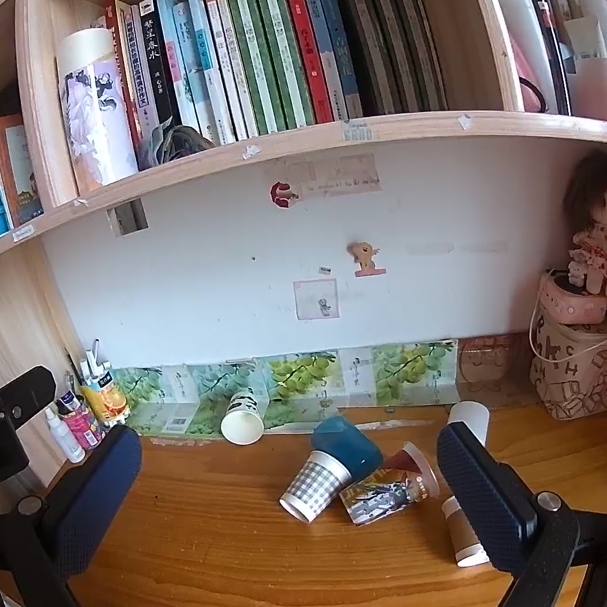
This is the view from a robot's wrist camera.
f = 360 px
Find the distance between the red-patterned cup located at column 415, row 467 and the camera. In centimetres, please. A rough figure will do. about 40cm
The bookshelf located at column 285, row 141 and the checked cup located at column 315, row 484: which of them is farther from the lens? the checked cup
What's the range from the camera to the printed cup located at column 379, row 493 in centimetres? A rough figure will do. about 39cm
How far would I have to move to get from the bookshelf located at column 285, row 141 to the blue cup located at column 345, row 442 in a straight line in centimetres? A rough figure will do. about 41cm
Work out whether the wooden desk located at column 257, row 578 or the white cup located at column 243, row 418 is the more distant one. the white cup
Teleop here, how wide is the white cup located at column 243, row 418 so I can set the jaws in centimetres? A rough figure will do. about 7cm
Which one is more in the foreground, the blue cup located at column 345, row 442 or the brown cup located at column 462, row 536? the brown cup
